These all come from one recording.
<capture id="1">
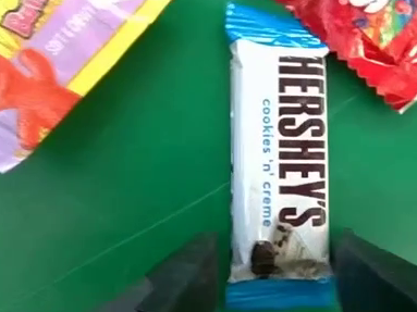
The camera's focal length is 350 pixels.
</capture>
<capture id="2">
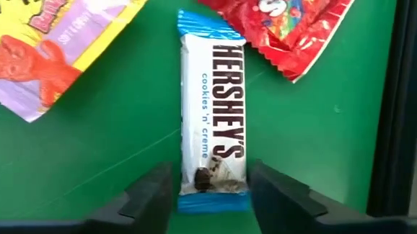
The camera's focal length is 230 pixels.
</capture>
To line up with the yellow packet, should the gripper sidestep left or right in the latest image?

Left

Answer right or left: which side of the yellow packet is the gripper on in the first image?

Right

